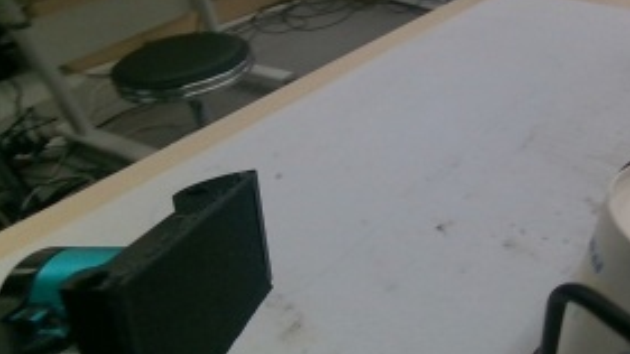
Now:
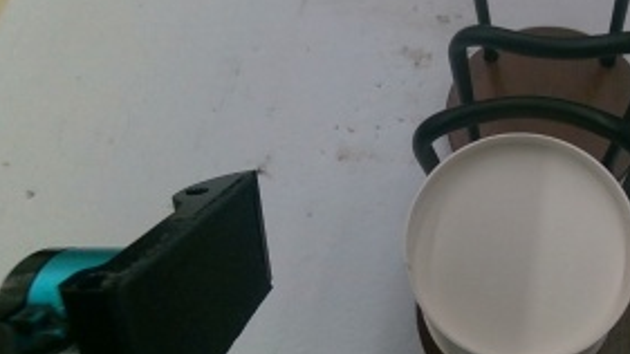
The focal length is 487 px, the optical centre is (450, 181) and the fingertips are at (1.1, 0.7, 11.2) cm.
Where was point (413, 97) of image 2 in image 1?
[582, 230]
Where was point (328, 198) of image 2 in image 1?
[483, 266]
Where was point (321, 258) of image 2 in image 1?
[456, 304]
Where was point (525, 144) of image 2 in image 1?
out of view
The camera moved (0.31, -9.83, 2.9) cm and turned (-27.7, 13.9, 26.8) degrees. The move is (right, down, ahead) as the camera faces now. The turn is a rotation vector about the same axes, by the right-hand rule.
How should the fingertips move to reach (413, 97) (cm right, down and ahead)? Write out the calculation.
Same point in image 1: (582, 230)
Lens distortion: small
Corrected for the turn = (582, 230) rotated by (27.7, -13.9, -26.8) degrees = (420, -48)
Disparity in y = -48 - 97 = -145 px
Pixels from centre = -48 - 181 = -229 px
Depth = (focal length * move down - pixels from centre * move ahead) / disparity = (487 * (-9.83) - (-229) * 2.9) / (-145) = (-4787.21 - (-664.1)) / (-145) = -4123.11 / (-145) = 28.4 cm
Right of the camera = (x - centre x) * depth / focal length = (413 - 450) * 28.4 / 487 = -2.2 cm
Down from the camera = (y - centre y) * depth / focal length = (97 - 181) * 28.4 / 487 = -4.9 cm
Offset = (right, down, depth) - fingertips = (-2.2, -4.9, 28.4) - (1.1, 0.7, 11.2) = (-3.3, -5.6, 17.2) cm
Between the fingers? no
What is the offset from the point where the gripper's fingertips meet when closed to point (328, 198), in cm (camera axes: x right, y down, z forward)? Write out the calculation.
Same point in image 1: (483, 266)
Lens distortion: small
Corrected for the turn = (483, 266) rotated by (27.7, -13.9, -26.8) degrees = (344, 36)
Disparity in y = 36 - 198 = -162 px
Pixels from centre = 36 - 181 = -145 px
Depth = (focal length * move down - pixels from centre * move ahead) / disparity = (487 * (-9.83) - (-145) * 2.9) / (-162) = (-4787.21 - (-420.5)) / (-162) = -4366.71 / (-162) = 27.0 cm
Right of the camera = (x - centre x) * depth / focal length = (328 - 450) * 27.0 / 487 = -6.8 cm
Down from the camera = (y - centre y) * depth / focal length = (198 - 181) * 27.0 / 487 = 0.9 cm
Offset = (right, down, depth) - fingertips = (-6.8, 0.9, 27.0) - (1.1, 0.7, 11.2) = (-7.9, 0.2, 15.8) cm
Between the fingers? no
